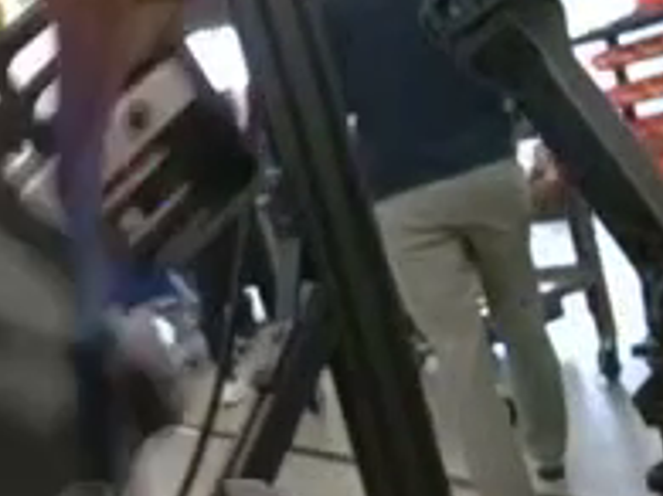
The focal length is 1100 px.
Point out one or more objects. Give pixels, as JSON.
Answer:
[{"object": "person", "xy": [416, 42]}]

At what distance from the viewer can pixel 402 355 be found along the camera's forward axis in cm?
57.4

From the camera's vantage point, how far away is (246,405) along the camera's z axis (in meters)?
0.54

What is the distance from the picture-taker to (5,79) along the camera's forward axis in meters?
0.20

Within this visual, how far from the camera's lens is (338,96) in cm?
56.6

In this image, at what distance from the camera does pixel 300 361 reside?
548 millimetres
